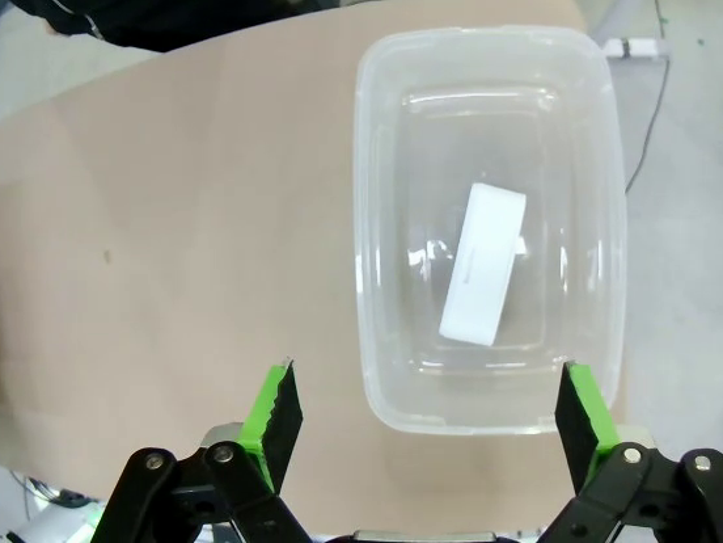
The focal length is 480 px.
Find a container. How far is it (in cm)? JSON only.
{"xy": [499, 106], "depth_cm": 45.6}
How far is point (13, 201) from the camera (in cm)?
54.4
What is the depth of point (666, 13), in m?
1.257
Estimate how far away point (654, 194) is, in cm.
128.3
